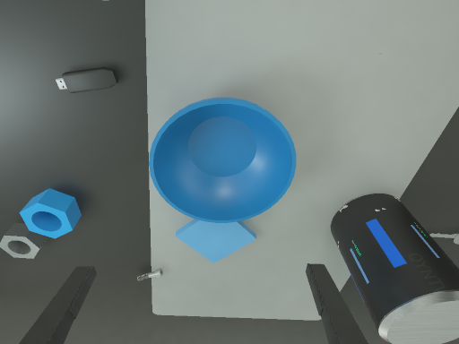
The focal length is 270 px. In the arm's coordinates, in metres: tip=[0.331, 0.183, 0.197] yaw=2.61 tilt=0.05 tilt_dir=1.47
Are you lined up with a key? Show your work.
Key: at (445, 235)
Where the gripper would land: (208, 143)
Error right in the picture: about 0.260 m
Error up in the picture: about -0.120 m
Picture right, in the arm's axes = (cos(yaw), sin(yaw)) = (cos(2.61), sin(2.61)) = (-0.862, 0.507)
Picture up, in the arm's axes = (-sin(yaw), cos(yaw)) = (-0.507, -0.862)
Move = error right * picture right + error up * picture up = 0.260 * (-0.862, 0.507) + (-0.120) * (-0.507, -0.862) = (-0.163, 0.235) m
New position = tip + move = (0.331, 0.183) + (-0.163, 0.235) = (0.168, 0.418) m
Distance to move = sqrt((-0.163)^2 + 0.235^2) = 0.286 m
Lined up (within 0.02 m)? 0.286 >= 0.02, so no
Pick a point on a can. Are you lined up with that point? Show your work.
Can: at (398, 270)
Where the gripper would land: (208, 143)
Error right in the picture: about 0.138 m
Error up in the picture: about -0.063 m
Picture right, in the arm's axes = (cos(yaw), sin(yaw)) = (cos(2.61), sin(2.61)) = (-0.862, 0.507)
Picture up, in the arm's axes = (-sin(yaw), cos(yaw)) = (-0.507, -0.862)
Move = error right * picture right + error up * picture up = 0.138 * (-0.862, 0.507) + (-0.063) * (-0.507, -0.862) = (-0.087, 0.124) m
New position = tip + move = (0.331, 0.183) + (-0.087, 0.124) = (0.244, 0.307) m
Distance to move = sqrt((-0.087)^2 + 0.124^2) = 0.151 m
Lined up (within 0.02 m)? 0.151 >= 0.02, so no
